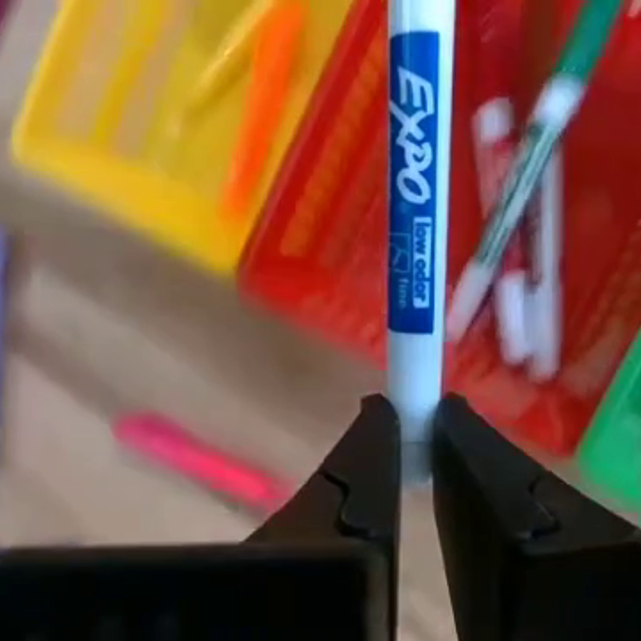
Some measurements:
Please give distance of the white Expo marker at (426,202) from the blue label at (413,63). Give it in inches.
0.8
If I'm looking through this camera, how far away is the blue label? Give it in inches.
3.5
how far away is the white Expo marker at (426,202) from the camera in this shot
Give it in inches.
3.7
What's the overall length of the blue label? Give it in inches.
1.9
